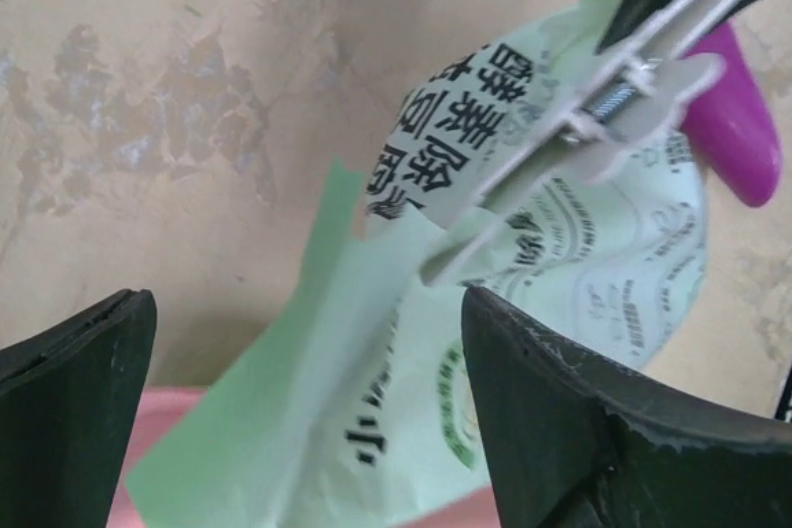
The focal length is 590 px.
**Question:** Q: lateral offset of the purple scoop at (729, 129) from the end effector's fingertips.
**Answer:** 23.0cm to the right

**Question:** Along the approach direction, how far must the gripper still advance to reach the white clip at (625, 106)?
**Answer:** 4.4cm

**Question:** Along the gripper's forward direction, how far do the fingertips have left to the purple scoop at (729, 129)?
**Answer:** 17.3cm

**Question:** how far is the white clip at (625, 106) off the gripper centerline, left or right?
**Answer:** 8.5cm to the right

